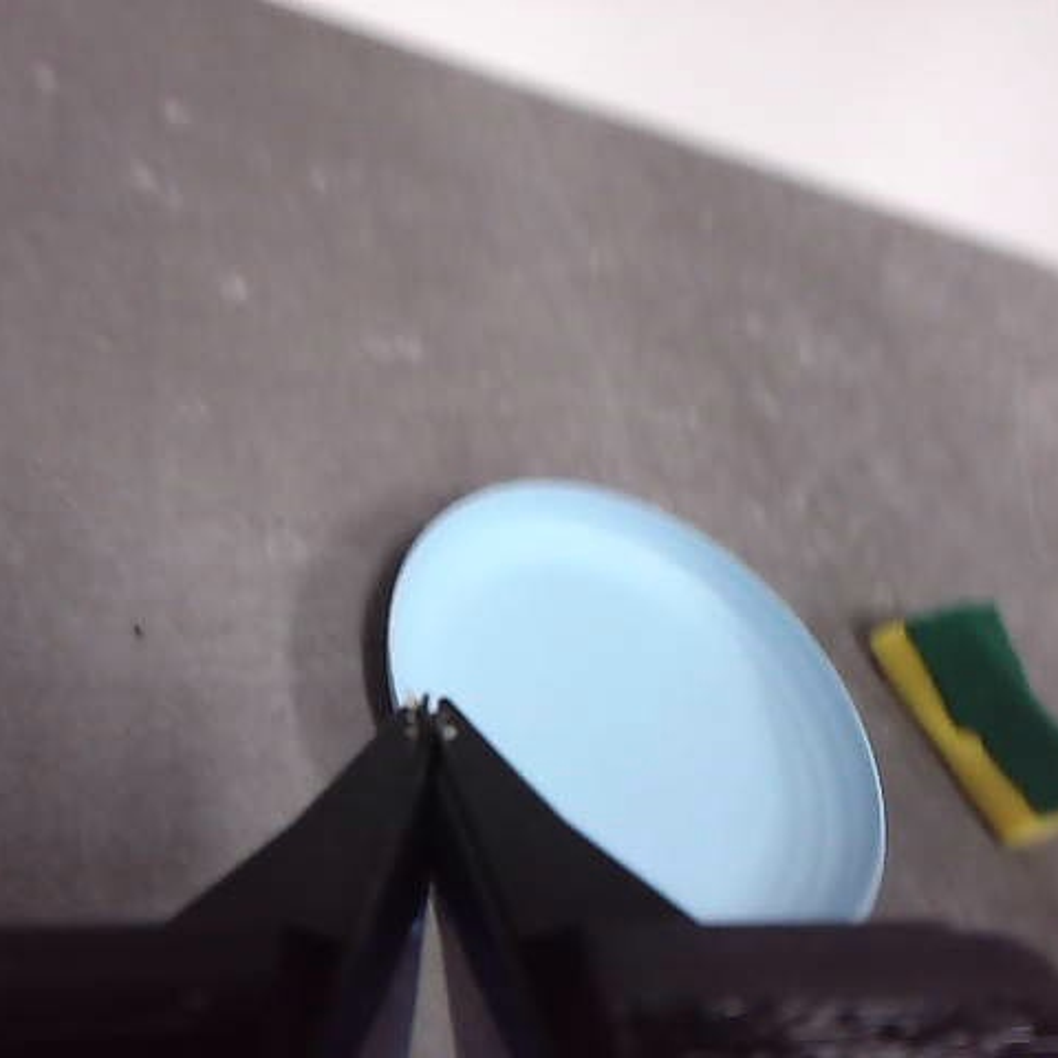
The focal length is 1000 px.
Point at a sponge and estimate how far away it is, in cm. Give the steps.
Pixel: (997, 719)
Edges: (939, 751), (1029, 684)
Size in pixels = sqrt((1029 - 939)**2 + (751 - 684)**2) = 112 px
Physical size ~ 4.8 cm
Depth = focal length * physical size / size in pixels = 1000 * 4.8 / 112 = 42.9 cm
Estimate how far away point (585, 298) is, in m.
0.582
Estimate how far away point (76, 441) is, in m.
0.357
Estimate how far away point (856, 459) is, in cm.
59.3
